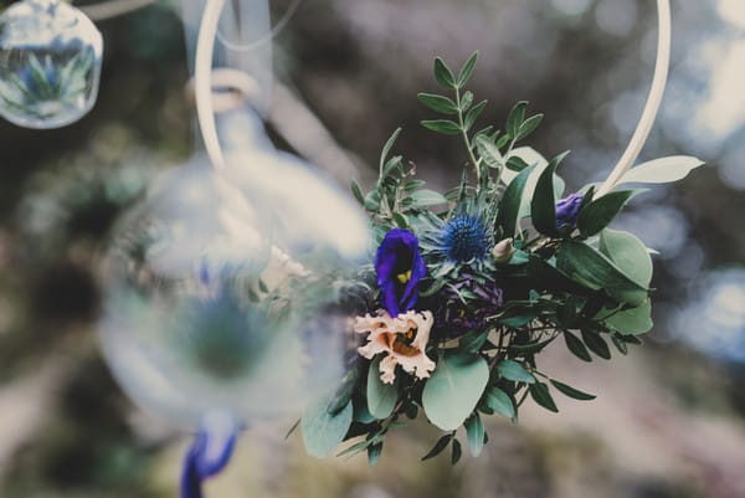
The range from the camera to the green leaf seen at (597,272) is 533 mm.
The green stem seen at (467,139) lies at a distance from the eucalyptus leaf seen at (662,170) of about 114 mm.
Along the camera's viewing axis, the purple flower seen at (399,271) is 560 mm out.
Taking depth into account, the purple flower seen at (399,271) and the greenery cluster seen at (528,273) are 73 mm apart.
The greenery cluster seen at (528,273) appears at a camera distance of 565 mm.
